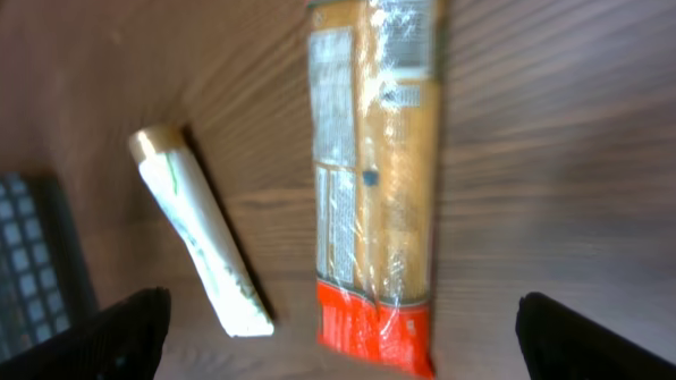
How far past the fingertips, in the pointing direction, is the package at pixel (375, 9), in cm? 14.0
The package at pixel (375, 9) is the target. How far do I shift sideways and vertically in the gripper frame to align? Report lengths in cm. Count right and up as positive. [+1.6, +7.0]
